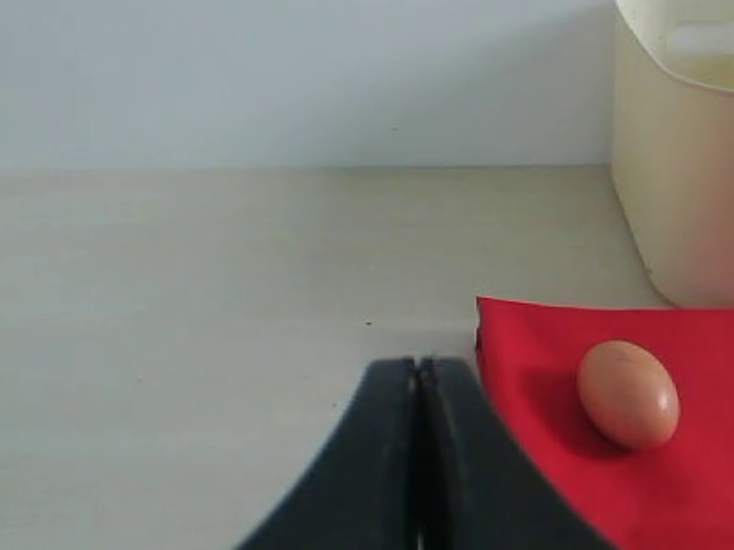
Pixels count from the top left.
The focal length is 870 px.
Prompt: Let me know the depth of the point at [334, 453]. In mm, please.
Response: 92 millimetres.

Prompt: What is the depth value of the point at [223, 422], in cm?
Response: 44.6 centimetres.

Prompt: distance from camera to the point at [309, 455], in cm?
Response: 41.6 centimetres.

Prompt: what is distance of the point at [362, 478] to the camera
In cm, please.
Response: 8.7 centimetres.

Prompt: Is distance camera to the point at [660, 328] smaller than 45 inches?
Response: Yes.

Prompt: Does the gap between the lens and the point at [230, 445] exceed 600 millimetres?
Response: No.

